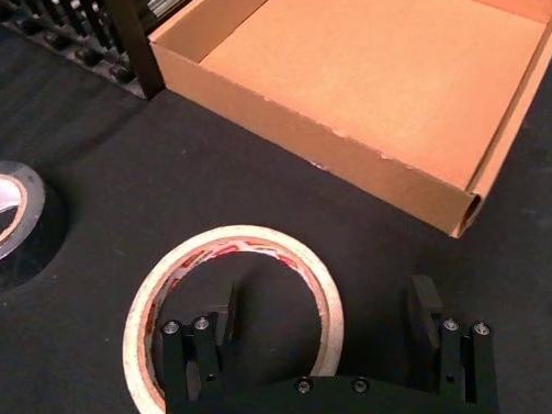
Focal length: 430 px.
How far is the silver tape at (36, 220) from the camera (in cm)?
20.8
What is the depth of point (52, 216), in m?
0.207
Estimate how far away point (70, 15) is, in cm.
26.2
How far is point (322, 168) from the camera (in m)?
0.237
